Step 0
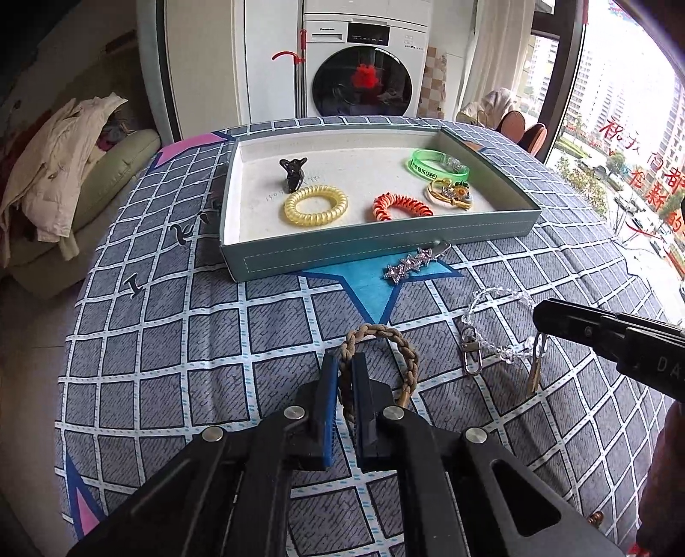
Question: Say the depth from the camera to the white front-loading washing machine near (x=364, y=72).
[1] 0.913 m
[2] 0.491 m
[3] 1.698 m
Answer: [1] 0.913 m

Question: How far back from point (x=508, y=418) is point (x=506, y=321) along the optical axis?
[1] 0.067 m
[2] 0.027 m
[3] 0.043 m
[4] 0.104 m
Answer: [3] 0.043 m

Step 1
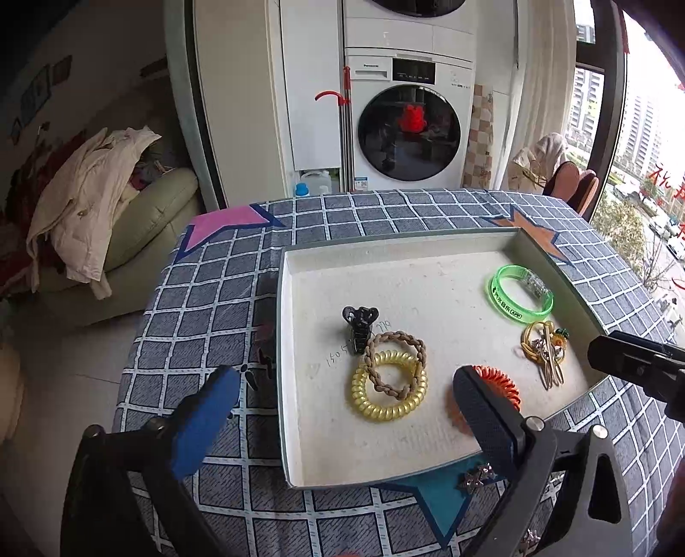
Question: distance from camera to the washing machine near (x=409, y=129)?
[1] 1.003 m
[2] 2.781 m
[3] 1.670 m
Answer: [1] 1.003 m

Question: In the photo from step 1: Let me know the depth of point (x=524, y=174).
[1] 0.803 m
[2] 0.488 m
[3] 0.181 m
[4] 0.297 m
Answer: [1] 0.803 m

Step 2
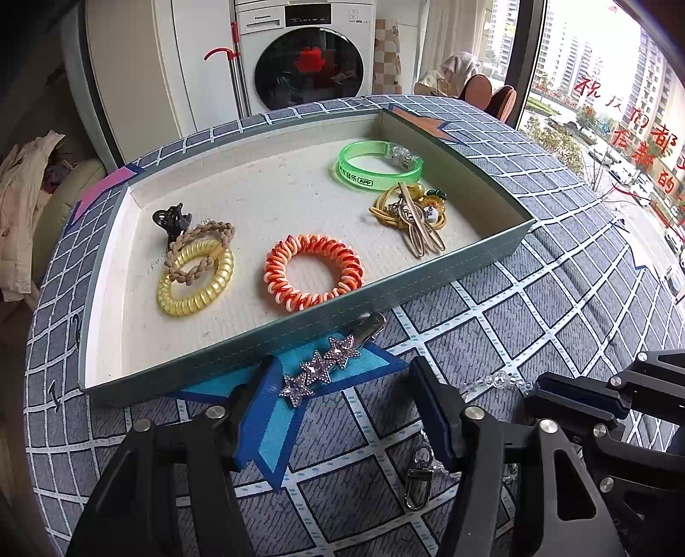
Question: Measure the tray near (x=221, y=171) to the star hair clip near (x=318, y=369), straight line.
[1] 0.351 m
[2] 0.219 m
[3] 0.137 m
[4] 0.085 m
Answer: [2] 0.219 m

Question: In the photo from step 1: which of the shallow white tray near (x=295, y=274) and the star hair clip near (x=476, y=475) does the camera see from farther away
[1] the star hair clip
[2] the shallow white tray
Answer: [2] the shallow white tray

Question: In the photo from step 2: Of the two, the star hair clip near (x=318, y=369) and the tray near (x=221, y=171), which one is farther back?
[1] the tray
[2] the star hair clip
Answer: [1] the tray

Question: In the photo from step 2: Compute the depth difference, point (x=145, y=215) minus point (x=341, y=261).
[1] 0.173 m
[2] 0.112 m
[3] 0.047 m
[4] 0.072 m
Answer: [3] 0.047 m

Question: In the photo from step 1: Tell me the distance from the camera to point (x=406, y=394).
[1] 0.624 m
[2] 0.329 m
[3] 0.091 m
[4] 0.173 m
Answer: [4] 0.173 m

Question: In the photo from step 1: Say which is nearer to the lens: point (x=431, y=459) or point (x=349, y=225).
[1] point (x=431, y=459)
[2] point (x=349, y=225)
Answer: [1] point (x=431, y=459)

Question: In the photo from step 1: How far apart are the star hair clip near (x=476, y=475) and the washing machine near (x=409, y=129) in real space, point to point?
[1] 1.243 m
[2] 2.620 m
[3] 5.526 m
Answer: [1] 1.243 m

